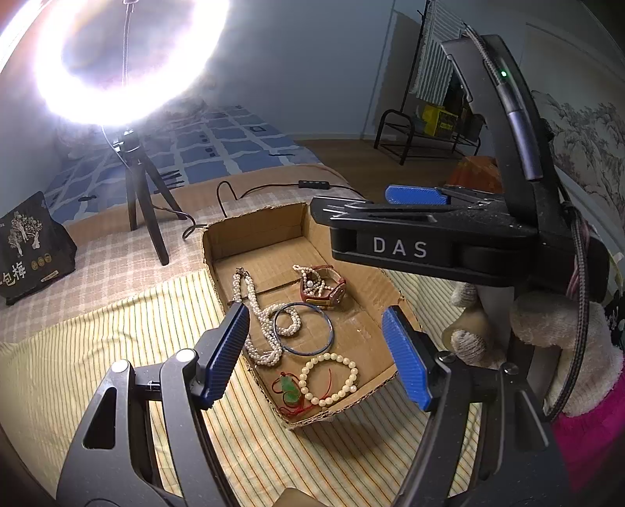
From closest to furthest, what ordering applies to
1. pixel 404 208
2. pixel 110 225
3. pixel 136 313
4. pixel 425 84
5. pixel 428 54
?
pixel 404 208 < pixel 136 313 < pixel 110 225 < pixel 428 54 < pixel 425 84

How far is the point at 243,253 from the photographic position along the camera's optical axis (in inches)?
13.50

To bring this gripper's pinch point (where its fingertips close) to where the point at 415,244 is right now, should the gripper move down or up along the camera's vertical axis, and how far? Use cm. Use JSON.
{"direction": "up", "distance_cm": 3.6}

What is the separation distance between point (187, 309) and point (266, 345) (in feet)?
0.366

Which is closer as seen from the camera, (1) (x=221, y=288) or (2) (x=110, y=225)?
(1) (x=221, y=288)

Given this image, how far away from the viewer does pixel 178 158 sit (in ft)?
2.017

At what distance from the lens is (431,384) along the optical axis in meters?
0.066

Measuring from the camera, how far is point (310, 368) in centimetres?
22.9

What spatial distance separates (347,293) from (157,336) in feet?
0.829

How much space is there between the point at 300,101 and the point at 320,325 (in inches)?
67.75

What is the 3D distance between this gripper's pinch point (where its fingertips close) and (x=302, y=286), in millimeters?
173

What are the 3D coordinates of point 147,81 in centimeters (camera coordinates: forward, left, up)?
(19.1, 20.6, 20.6)

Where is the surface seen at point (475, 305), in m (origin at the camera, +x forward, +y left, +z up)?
(0.105, -0.086, -0.032)

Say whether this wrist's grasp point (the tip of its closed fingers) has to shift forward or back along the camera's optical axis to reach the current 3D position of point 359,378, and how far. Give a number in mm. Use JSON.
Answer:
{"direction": "forward", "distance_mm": 100}

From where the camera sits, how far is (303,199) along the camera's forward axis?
484 millimetres

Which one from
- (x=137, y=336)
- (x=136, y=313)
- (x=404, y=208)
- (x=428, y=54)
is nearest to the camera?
(x=404, y=208)

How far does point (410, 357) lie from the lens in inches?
3.21

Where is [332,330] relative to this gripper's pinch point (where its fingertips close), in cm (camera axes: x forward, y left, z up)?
(13.7, -2.2, -6.3)

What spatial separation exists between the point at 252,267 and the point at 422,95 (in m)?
1.915

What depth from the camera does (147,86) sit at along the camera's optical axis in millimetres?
195

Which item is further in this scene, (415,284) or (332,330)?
(415,284)

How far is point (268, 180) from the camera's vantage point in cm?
53.0

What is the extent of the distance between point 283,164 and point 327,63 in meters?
1.370

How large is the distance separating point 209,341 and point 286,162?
0.624 meters

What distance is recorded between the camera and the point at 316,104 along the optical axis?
5.286 feet

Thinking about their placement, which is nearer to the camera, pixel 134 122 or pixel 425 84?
pixel 134 122

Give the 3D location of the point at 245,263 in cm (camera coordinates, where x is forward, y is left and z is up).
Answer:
(33.0, 9.5, -2.4)
